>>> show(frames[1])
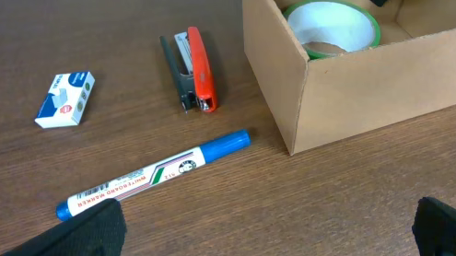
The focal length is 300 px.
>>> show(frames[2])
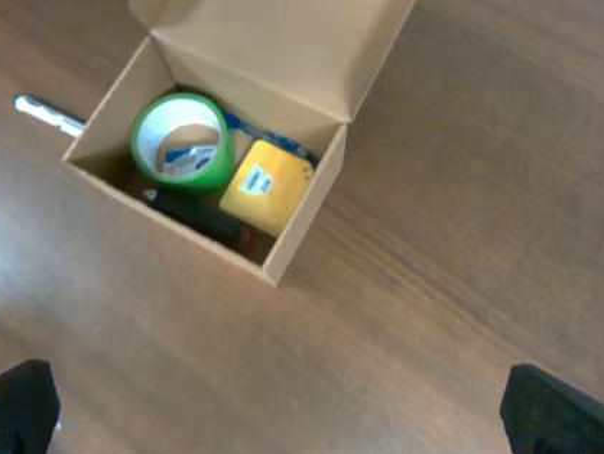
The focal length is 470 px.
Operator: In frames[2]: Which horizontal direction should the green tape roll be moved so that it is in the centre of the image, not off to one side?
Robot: right
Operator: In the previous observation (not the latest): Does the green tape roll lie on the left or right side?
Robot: right
